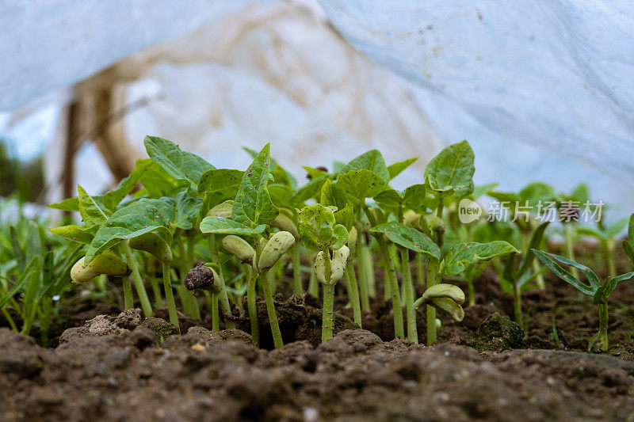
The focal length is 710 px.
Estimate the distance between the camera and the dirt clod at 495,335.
Roughly 18.0 inches from the viewpoint.

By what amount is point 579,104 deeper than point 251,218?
By about 4.0 inches.

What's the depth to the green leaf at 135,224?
It's about 16.4 inches away.

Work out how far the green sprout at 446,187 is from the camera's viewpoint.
Approximately 17.5 inches.

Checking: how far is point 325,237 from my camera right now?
Approximately 15.7 inches.

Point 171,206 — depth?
It's about 17.8 inches away.

